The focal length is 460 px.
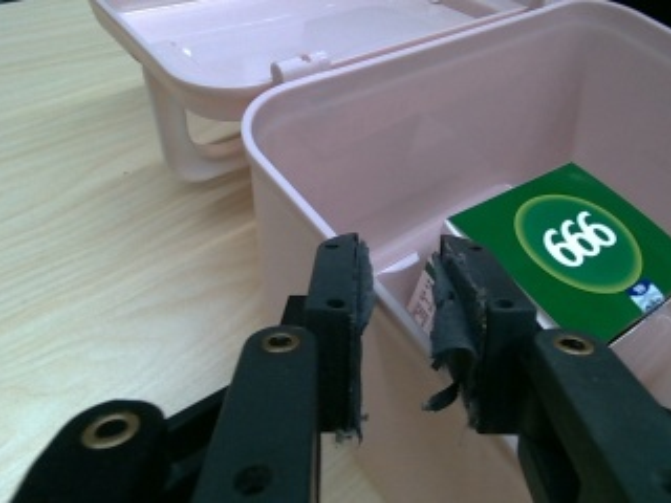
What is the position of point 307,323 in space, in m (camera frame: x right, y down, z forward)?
(-0.005, 0.012, 0.076)

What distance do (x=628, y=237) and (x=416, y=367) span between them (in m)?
0.142

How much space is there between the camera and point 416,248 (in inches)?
10.79

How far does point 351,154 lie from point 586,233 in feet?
0.342

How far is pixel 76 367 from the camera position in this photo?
0.217 meters

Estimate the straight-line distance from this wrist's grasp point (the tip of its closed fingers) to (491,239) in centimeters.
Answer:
8.5

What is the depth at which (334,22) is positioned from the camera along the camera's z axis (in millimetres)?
270

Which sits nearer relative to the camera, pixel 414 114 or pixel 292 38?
pixel 414 114

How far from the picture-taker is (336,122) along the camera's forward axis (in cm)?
17.3

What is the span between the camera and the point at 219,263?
25.9 centimetres

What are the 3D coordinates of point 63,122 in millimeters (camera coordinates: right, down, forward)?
(-184, -88, 318)

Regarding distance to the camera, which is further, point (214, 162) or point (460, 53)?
point (214, 162)

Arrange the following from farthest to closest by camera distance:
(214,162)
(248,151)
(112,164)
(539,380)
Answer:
(112,164) → (214,162) → (248,151) → (539,380)

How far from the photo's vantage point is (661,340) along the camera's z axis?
24.6cm

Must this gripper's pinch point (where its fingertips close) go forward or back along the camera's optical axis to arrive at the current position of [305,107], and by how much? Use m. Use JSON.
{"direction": "forward", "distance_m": 0.046}

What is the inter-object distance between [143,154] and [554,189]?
251 mm

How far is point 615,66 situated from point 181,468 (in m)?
0.271

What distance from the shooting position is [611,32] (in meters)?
0.226

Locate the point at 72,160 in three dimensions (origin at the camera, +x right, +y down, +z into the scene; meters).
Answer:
(-0.166, -0.058, 0.297)

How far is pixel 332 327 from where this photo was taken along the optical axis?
75 millimetres

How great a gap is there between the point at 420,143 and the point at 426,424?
0.473ft

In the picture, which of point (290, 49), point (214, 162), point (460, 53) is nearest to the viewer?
point (460, 53)

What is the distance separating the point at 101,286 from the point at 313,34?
0.584ft

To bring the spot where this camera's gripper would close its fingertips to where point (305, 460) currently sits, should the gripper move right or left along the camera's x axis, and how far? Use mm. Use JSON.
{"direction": "left", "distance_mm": 19}

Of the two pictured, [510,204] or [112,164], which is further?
[112,164]

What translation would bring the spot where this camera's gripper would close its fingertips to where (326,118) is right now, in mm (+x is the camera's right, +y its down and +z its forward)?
(-19, -57, 56)

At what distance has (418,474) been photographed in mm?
147
